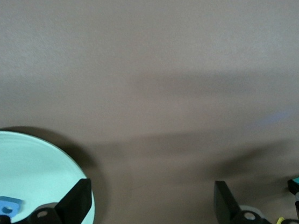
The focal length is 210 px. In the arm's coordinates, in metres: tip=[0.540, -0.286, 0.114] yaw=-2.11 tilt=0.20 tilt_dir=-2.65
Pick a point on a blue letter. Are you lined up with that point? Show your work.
Blue letter: at (5, 206)
Going straight down, the gripper lands at: (143, 141)
Error right in the image ~ -0.172 m
Error up in the image ~ -0.067 m
Image right, in the arm's axes = (cos(yaw), sin(yaw)) = (cos(-2.11), sin(-2.11)) = (-0.513, -0.858)
Image up, in the arm's axes = (-sin(yaw), cos(yaw)) = (0.858, -0.513)
Move = error right * image right + error up * image up = -0.172 * (-0.513, -0.858) + (-0.067) * (0.858, -0.513) = (0.031, 0.182) m
New position = tip + move = (0.540, -0.286) + (0.031, 0.182) = (0.571, -0.104) m
Length of the move = sqrt(0.031**2 + 0.182**2) = 0.185 m
Lined up (within 0.02 m)? 0.185 >= 0.02, so no
